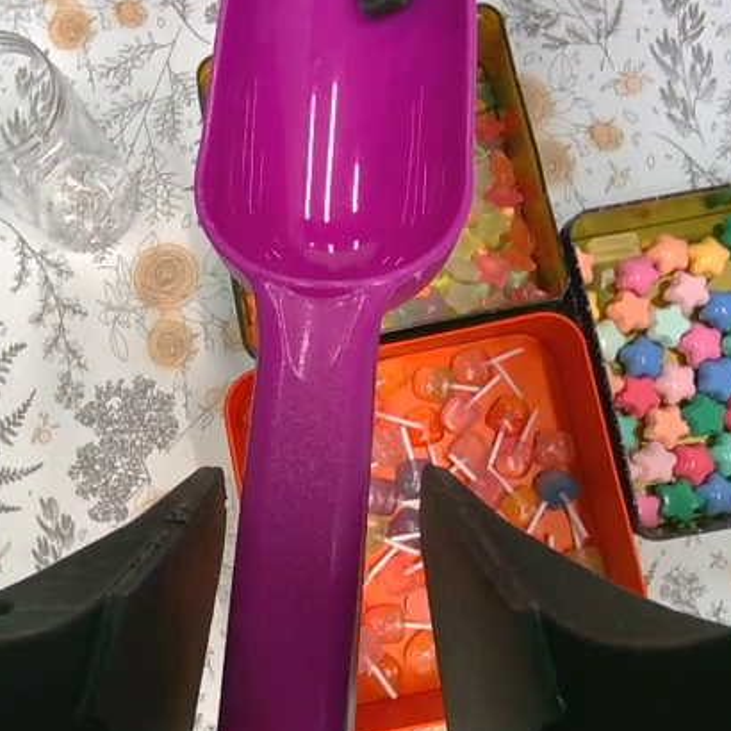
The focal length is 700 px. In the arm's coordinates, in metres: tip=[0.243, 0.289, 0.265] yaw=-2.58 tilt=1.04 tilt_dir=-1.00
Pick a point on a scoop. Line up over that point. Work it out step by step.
Scoop: at (334, 172)
Spot straight below the gripper: (322, 483)
Error right in the image ≈ 0.003 m
Error up in the image ≈ 0.074 m
Image right, in the arm's axes = (cos(yaw), sin(yaw)) = (cos(-2.58), sin(-2.58)) = (-0.846, -0.533)
Image up, in the arm's axes = (-sin(yaw), cos(yaw)) = (0.533, -0.846)
Move = error right · image right + error up · image up = 0.003 · (-0.846, -0.533) + 0.074 · (0.533, -0.846) = (0.037, -0.064) m
Target = tip + move = (0.243, 0.289) + (0.037, -0.064) = (0.280, 0.225) m
Distance to move = √(0.037² + (-0.064)²) = 0.074 m
Lined up already (within 0.02 m)? 0.074 ≥ 0.02, so no
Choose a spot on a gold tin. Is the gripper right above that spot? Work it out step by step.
Gold tin: at (496, 63)
Spot straight below the gripper: (322, 483)
Error right in the image ≈ 0.091 m
Error up in the image ≈ 0.245 m
Image right, in the arm's axes = (cos(yaw), sin(yaw)) = (cos(-2.58), sin(-2.58)) = (-0.846, -0.533)
Image up, in the arm's axes = (-sin(yaw), cos(yaw)) = (0.533, -0.846)
Move = error right · image right + error up · image up = 0.091 · (-0.846, -0.533) + 0.245 · (0.533, -0.846) = (0.054, -0.256) m
Target = tip + move = (0.243, 0.289) + (0.054, -0.256) = (0.297, 0.033) m
Distance to move = √(0.054² + (-0.256)²) = 0.262 m
Lined up (within 0.02 m)? 0.262 ≥ 0.02, so no
